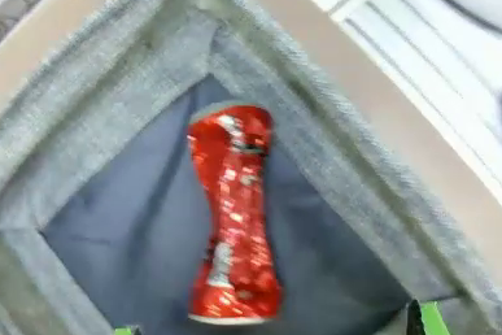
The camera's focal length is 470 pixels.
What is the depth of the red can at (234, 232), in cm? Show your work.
Real span ≈ 11.8 cm
Edges: (233, 105), (236, 323)
Apparent span = sqrt((236 - 233)^2 + (323 - 105)^2) = 218 px
Distance = focal length * real span / apparent span = 470 * 11.8 / 218 = 25.4 cm
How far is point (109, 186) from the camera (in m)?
0.30
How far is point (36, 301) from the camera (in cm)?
28.7
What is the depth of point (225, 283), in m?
0.24
